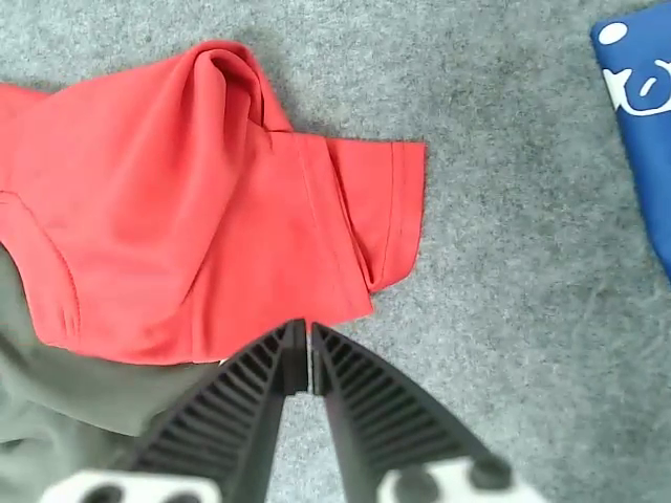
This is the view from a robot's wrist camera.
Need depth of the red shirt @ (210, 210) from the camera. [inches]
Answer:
9 in
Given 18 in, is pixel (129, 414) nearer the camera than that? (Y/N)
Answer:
Y
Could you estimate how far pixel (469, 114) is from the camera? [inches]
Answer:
10 in
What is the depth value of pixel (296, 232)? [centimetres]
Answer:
26 cm
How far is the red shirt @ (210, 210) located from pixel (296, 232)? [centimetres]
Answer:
5 cm
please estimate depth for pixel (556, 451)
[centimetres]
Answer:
26 cm
